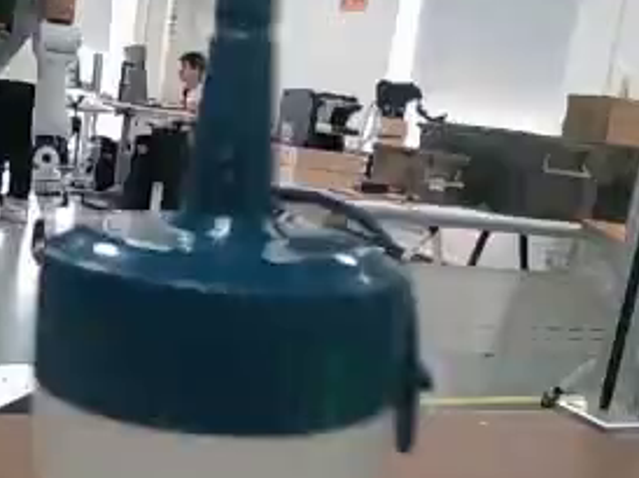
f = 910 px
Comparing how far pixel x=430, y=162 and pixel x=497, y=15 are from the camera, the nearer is pixel x=430, y=162.
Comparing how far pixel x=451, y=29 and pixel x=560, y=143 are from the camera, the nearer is pixel x=560, y=143.
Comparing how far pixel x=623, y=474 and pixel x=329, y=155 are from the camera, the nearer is pixel x=623, y=474.
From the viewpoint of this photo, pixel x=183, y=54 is 6.4 m away.
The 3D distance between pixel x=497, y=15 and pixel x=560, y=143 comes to 3.1 m.
